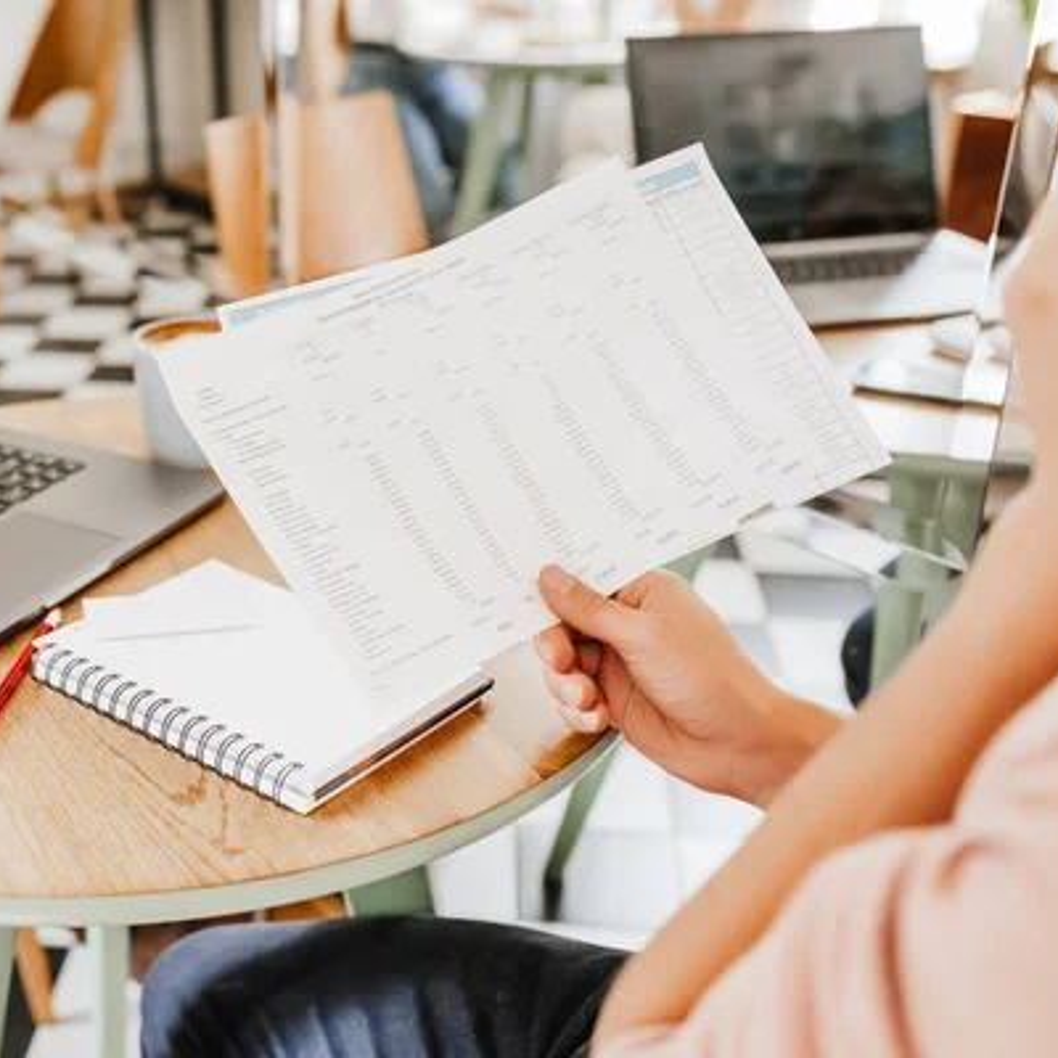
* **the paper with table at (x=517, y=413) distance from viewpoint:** 37.4 inches
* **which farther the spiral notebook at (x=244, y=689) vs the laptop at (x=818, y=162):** The laptop
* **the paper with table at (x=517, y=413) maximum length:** 10.2 inches
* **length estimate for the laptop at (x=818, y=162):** 12.8 inches
